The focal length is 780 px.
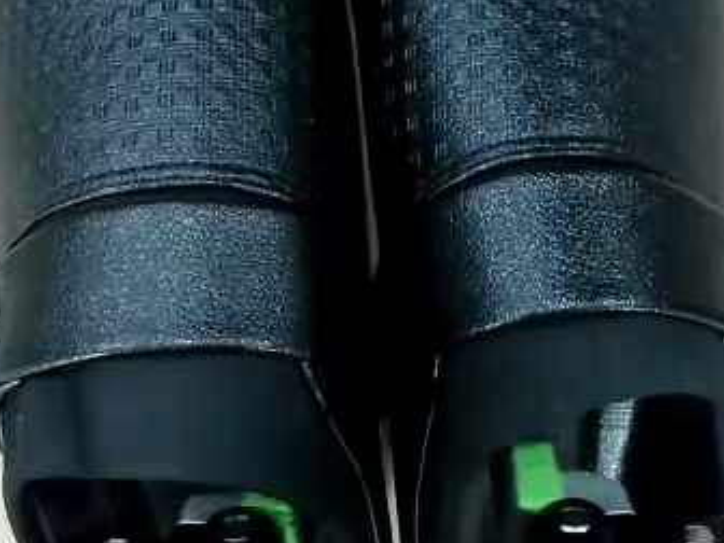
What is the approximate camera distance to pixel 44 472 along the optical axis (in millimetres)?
106

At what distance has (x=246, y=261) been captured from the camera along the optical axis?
0.375 ft

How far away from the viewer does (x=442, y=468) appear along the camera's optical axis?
11.3 cm

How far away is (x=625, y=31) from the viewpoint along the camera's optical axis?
0.123 metres

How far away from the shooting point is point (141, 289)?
0.111 meters

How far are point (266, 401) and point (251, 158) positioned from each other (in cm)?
3.7

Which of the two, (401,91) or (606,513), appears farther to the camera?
(401,91)

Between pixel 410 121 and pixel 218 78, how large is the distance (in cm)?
3.2

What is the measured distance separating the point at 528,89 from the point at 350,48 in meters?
0.036

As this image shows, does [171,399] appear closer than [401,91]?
Yes

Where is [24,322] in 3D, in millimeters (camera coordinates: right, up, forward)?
(-52, -8, 114)

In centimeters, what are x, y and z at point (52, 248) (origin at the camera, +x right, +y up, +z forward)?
(-4.9, 0.3, 11.6)

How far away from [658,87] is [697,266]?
0.106ft

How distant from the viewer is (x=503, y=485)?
0.348 ft

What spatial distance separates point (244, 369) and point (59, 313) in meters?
0.030

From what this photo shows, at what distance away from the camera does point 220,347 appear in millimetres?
108

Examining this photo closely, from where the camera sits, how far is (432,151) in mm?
124

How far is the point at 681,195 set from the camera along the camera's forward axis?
116 millimetres

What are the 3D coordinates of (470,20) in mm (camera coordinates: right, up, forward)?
(18, 42, 124)

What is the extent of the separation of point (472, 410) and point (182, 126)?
0.202 feet
